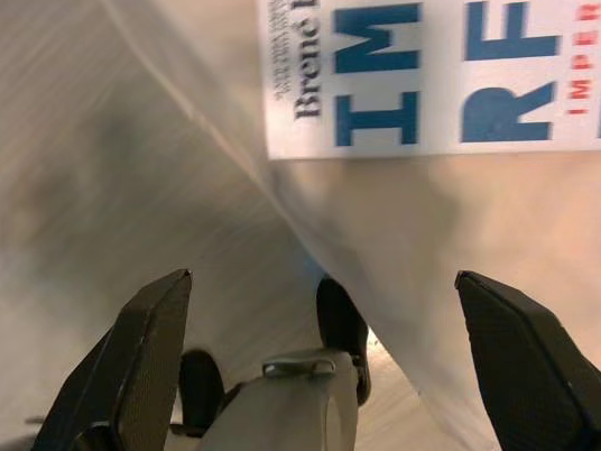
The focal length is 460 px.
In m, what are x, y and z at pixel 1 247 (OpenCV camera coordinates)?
(-0.541, 0.040, 0.792)

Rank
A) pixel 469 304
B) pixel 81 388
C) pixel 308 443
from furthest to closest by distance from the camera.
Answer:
pixel 308 443, pixel 469 304, pixel 81 388

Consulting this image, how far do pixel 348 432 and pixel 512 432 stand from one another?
0.893 feet

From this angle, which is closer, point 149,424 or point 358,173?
point 149,424

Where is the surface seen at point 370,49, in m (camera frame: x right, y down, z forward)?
(0.026, -0.066, 0.170)

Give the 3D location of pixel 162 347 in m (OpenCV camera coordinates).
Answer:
(-0.027, 0.024, 0.086)

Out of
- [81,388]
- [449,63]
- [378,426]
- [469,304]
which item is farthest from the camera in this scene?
[378,426]

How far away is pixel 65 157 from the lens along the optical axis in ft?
2.552

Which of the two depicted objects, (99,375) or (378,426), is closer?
(99,375)

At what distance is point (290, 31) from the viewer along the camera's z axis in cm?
17.4

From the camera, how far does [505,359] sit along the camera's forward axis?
0.295 feet

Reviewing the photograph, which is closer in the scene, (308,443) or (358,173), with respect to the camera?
(358,173)

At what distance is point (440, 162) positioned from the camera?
0.563ft

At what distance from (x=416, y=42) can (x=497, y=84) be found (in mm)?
33

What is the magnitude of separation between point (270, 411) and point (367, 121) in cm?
17.8

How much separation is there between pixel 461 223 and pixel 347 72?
0.236 feet

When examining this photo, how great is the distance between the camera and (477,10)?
16.4 cm

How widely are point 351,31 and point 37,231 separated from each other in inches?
31.04

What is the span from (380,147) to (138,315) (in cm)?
11.9

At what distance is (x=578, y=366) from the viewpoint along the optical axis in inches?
3.00

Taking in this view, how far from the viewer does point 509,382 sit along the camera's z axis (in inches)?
3.47

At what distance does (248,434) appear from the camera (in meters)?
0.239

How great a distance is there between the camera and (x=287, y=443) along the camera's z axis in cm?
23.6
